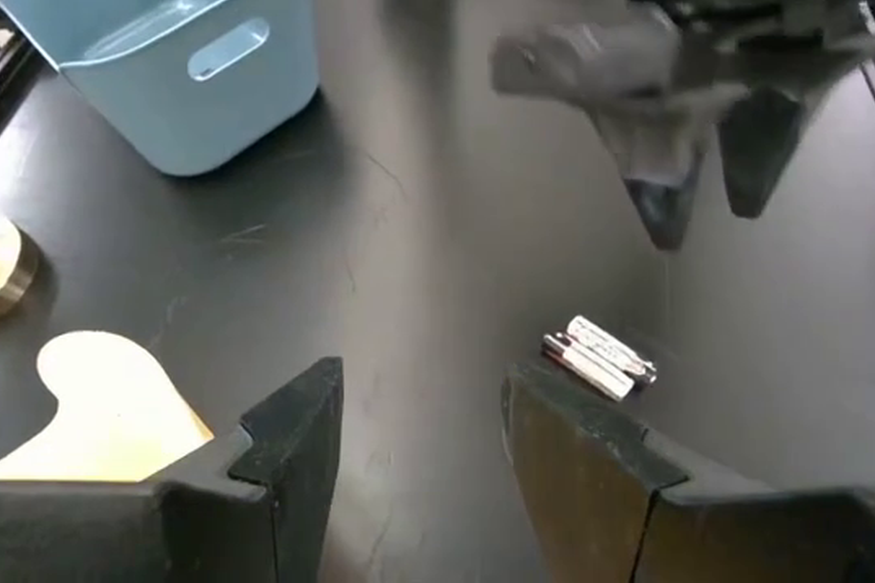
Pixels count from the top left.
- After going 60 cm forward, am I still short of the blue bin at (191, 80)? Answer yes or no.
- No.
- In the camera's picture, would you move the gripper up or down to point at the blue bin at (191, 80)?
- Up.
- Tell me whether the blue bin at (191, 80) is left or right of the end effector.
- Left.
